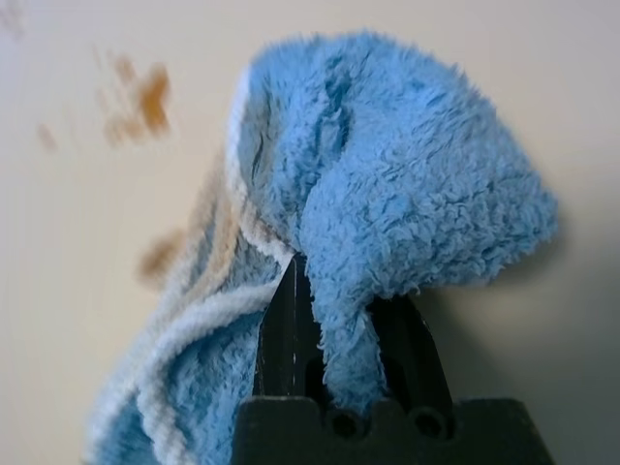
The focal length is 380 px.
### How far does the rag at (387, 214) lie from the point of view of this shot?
About 8.2 cm.

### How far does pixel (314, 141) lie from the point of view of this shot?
About 10.1 cm.

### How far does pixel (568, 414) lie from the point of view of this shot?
About 10.1 cm.

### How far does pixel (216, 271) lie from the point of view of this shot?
About 11.6 cm.

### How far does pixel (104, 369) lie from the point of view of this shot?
About 14.7 cm.

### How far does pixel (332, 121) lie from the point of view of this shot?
About 10.1 cm.

